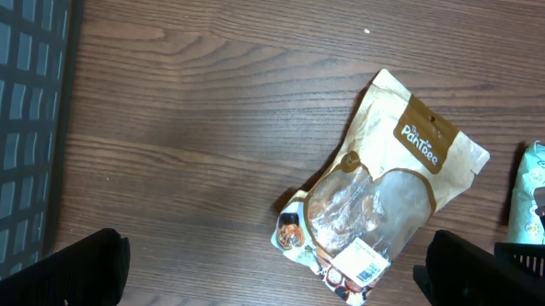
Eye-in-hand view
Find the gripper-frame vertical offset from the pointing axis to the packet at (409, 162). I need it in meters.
The gripper should go 0.082 m down.

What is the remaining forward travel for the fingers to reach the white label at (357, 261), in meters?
About 0.149 m.

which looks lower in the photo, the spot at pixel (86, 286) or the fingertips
In the photo, the spot at pixel (86, 286) appears lower than the fingertips.

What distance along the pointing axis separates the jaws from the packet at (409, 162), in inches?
Looks like 7.8 in.

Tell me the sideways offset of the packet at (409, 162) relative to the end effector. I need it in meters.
That's 0.144 m to the right.

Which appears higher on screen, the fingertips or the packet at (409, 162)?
The packet at (409, 162) is higher in the frame.

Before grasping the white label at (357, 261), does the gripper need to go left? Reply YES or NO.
NO.

